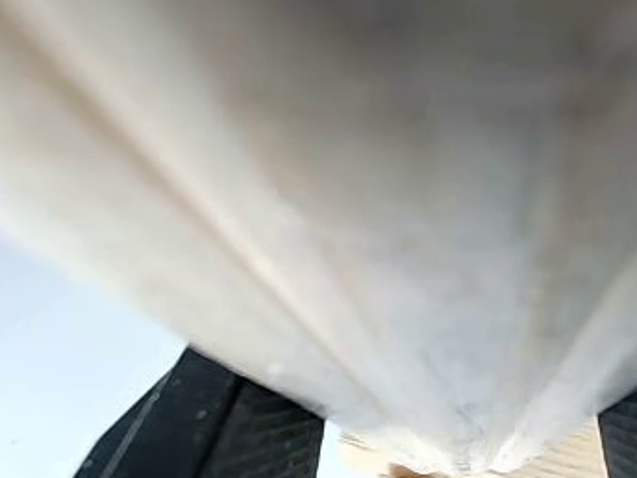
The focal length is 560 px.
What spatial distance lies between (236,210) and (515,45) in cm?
2.8

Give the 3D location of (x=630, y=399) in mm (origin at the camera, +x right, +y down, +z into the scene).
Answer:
(40, 21, 67)

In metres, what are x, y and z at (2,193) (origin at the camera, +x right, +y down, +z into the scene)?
(-0.027, -0.004, 0.057)

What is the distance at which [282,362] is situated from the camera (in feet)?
0.229

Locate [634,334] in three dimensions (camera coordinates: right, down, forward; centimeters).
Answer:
(3.5, 1.1, 5.8)

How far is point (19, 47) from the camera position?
4.6 cm

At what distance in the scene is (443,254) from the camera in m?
0.052

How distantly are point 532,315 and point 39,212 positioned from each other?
0.048 meters

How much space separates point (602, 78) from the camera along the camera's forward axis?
0.037m

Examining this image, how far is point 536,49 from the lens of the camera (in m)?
0.037

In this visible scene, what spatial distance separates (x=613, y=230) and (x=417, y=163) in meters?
0.019

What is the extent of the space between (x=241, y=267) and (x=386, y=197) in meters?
0.018

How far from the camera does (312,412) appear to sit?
82 mm

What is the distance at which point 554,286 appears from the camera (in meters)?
0.053

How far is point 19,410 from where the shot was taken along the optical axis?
0.489 meters

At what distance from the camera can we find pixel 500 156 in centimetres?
4.3
